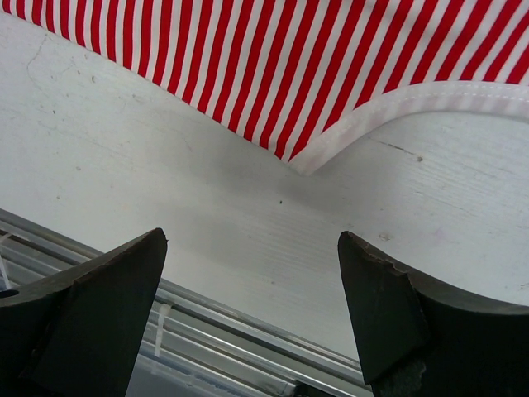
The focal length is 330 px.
**Question:** To set a cup down right next to the white-trimmed armhole at [491, 98], which side of the image should it go on, right or left?
**Answer:** Right.

**Question:** If this photo were cropped to just its left half, would most of the white-trimmed armhole at [491, 98] survive the crop?
**Answer:** No.

